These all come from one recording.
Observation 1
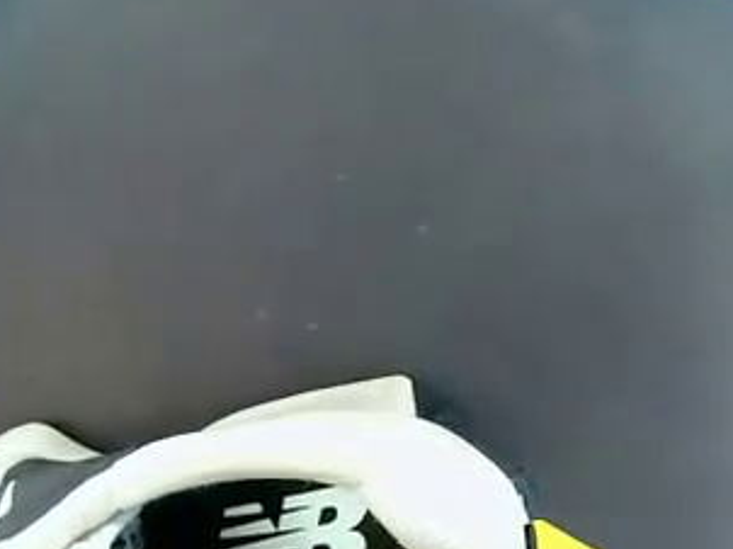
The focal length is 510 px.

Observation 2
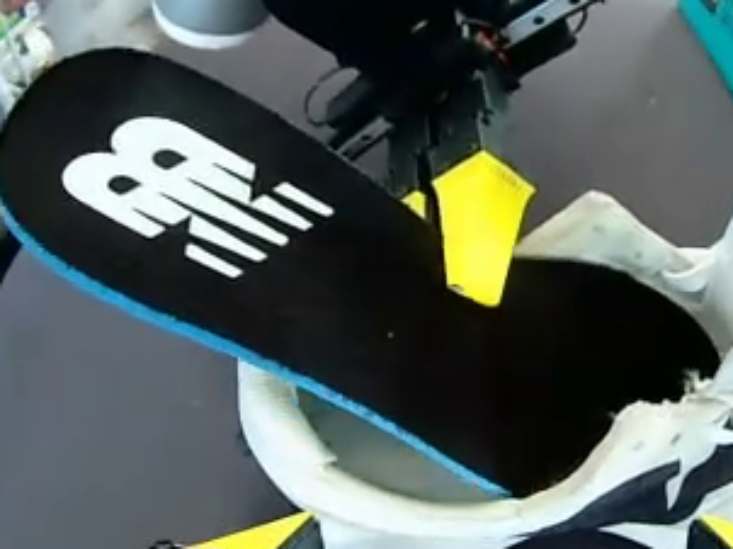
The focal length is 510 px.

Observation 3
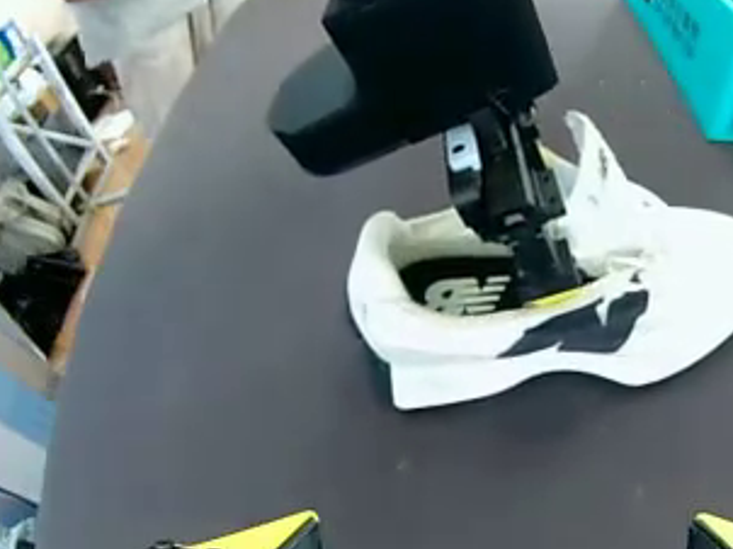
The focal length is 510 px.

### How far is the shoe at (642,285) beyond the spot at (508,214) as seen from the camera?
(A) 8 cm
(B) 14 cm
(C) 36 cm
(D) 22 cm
(A)

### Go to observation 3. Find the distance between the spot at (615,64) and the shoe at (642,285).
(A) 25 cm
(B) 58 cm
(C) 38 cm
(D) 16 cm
(C)

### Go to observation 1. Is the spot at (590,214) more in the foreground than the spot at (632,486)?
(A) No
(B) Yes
(A)

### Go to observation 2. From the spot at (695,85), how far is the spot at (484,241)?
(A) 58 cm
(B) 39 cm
(B)

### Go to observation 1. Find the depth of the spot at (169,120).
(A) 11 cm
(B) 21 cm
(B)

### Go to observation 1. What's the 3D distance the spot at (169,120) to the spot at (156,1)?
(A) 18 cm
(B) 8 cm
(B)

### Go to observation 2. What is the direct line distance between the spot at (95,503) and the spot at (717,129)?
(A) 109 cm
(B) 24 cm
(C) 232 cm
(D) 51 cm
(D)

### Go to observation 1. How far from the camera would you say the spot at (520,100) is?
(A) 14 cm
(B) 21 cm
(B)

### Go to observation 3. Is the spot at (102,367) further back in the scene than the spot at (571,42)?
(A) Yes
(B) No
(B)

